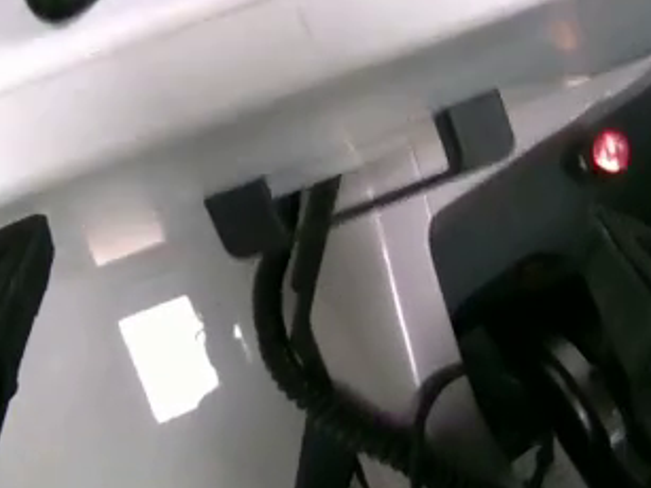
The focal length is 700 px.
* **viewer distance to the point at column 289, row 306:** 44.8 centimeters.
* **distance camera to the point at column 465, row 236:** 42.0 centimeters.
* **the point at column 73, row 1 depth value:** 27.2 centimeters.
* **sensor-to-point at column 333, row 476 distance:** 43.5 centimeters.
* **measured distance the point at column 333, row 476 to the point at column 346, row 387:** 5.9 centimeters.
* **the point at column 524, row 469 distance to camera:** 43.3 centimeters.
* **distance from camera to the point at column 393, row 408:** 41.8 centimeters.
* **the point at column 346, row 387 distance from viewpoint:** 43.2 centimeters.
